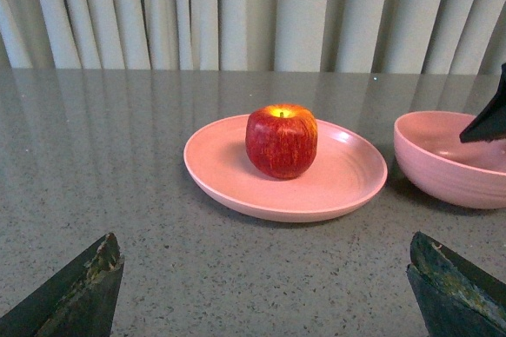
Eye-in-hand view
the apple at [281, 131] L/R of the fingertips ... Right.
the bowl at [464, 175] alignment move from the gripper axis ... 17.7 centimetres to the right and 7.2 centimetres down.
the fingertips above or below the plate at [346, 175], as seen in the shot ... Below.
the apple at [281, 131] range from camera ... 30.7 centimetres.
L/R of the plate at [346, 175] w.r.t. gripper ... Right.
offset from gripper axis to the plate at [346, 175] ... 11.1 centimetres to the right and 11.4 centimetres down.
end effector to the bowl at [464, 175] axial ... 15.2 centimetres.
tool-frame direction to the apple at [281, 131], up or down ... Down.
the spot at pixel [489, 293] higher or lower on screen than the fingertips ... Lower.
